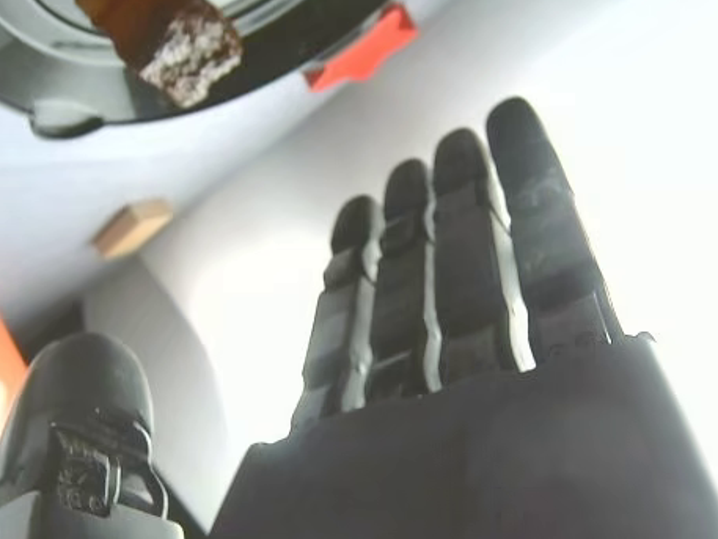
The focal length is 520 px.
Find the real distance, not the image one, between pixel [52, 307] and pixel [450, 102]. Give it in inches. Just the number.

15

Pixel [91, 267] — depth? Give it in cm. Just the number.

42

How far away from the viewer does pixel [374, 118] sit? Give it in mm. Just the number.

341

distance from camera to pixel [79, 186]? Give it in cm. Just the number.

27

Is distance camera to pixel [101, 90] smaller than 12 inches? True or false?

True

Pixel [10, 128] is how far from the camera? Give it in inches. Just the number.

8

